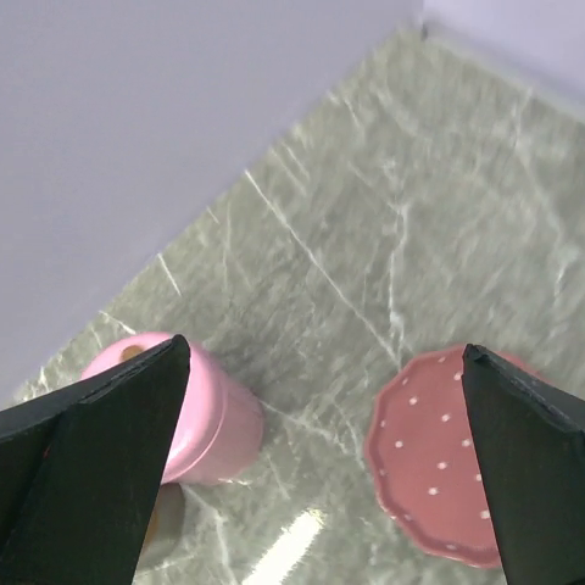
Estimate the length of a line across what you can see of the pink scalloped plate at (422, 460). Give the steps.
Physical size: about 17.0 cm
Edges: (408, 364), (440, 554)
Size in pixels = sqrt((440 - 408)^2 + (554 - 364)^2) = 193 px
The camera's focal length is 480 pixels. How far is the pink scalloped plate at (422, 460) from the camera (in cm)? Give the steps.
Distance = focal length * physical size / size in pixels = 480 * 17.0 / 193 = 42.3 cm
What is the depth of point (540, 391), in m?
0.10
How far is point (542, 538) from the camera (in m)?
0.09
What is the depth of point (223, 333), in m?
0.53
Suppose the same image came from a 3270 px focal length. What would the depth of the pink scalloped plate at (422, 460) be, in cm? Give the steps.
Distance = focal length * physical size / size in pixels = 3270 * 17.0 / 193 = 288.0 cm
